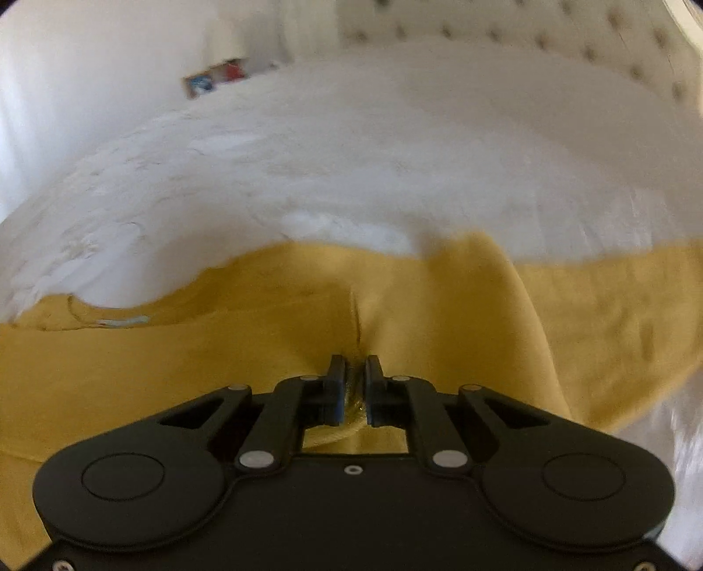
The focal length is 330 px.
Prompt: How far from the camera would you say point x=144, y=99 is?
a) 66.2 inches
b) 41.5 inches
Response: b

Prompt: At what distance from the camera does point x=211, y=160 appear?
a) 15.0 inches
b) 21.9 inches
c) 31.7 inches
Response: a

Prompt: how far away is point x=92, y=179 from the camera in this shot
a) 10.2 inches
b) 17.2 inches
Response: b

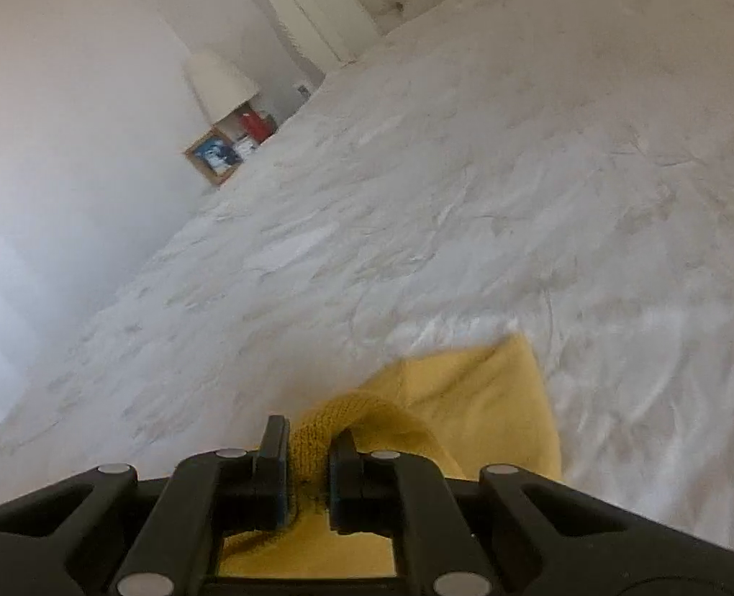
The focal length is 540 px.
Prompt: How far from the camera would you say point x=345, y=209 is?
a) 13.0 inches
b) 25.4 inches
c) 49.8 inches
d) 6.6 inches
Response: b

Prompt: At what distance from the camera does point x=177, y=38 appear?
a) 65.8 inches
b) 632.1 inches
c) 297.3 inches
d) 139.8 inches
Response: a

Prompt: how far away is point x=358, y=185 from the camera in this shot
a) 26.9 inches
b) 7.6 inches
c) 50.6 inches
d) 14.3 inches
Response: a

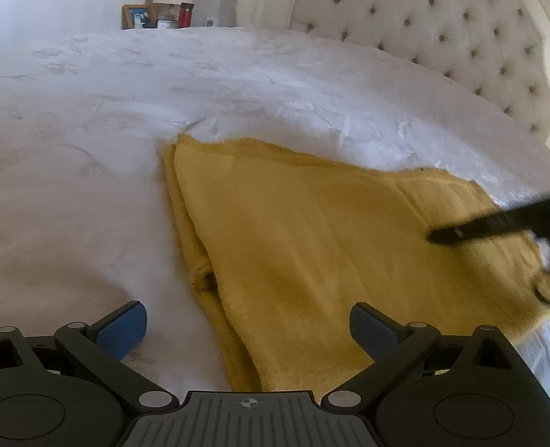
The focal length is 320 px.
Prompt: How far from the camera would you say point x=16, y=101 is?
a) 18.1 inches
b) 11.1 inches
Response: b

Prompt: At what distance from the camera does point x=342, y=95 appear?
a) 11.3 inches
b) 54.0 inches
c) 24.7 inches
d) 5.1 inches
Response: c

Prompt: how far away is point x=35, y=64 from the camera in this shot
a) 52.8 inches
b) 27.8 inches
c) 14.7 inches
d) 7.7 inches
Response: c

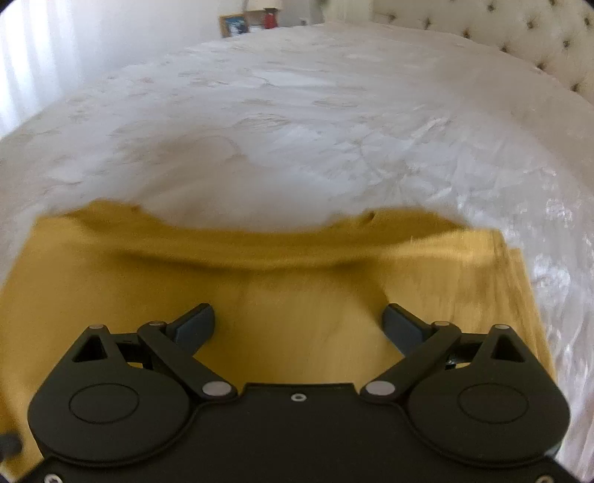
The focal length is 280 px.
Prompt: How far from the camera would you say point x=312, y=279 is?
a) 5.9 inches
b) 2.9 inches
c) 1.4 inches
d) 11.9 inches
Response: a

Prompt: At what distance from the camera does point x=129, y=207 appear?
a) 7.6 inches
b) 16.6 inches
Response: a

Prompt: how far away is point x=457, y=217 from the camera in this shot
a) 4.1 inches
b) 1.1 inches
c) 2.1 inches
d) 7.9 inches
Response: d

